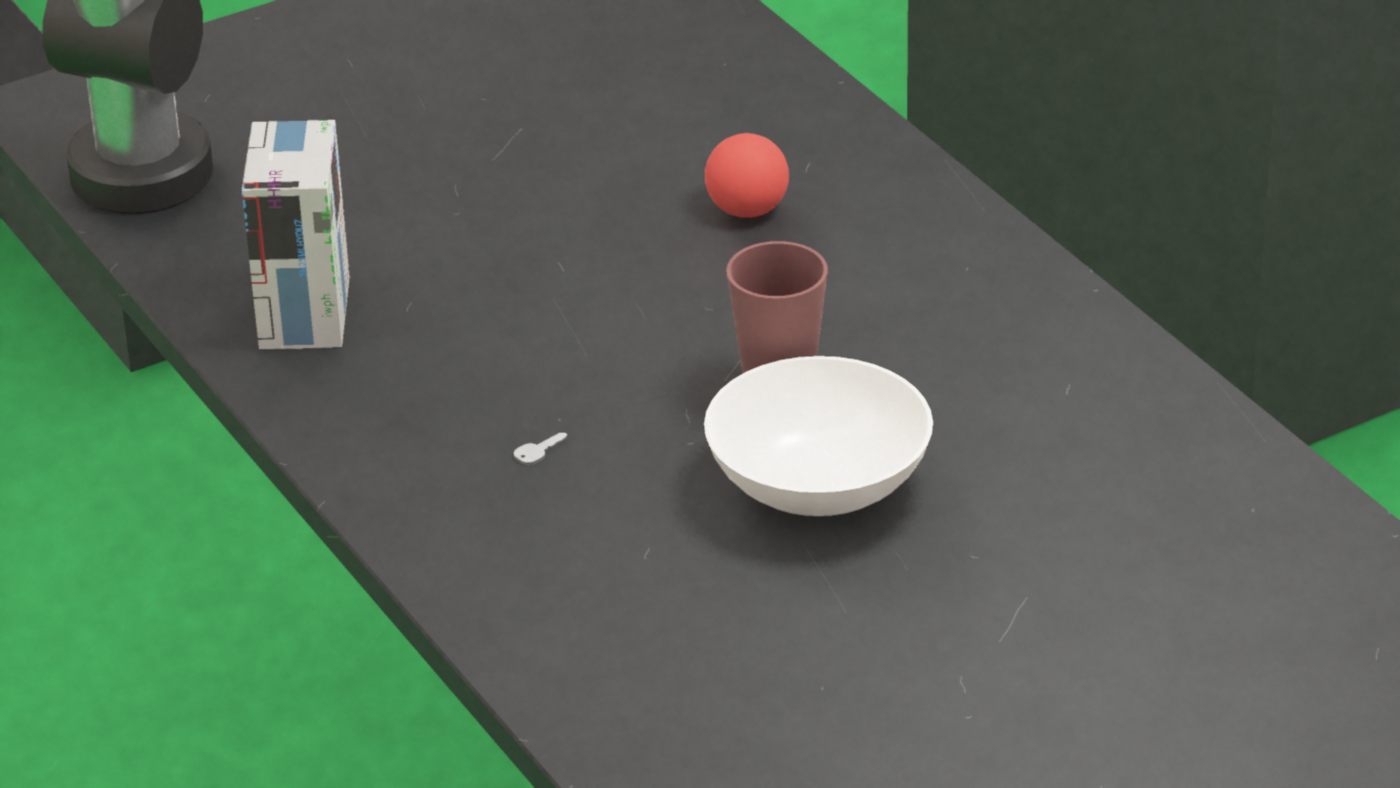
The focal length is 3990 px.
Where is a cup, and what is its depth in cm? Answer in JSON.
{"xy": [776, 301], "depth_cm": 308.6}
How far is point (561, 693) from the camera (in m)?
2.880
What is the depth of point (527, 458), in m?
3.104
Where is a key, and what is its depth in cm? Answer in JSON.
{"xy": [537, 451], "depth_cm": 311.1}
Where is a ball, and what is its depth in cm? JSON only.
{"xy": [746, 175], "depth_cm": 332.8}
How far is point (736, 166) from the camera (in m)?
3.330
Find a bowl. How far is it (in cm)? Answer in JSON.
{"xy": [818, 433], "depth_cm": 311.3}
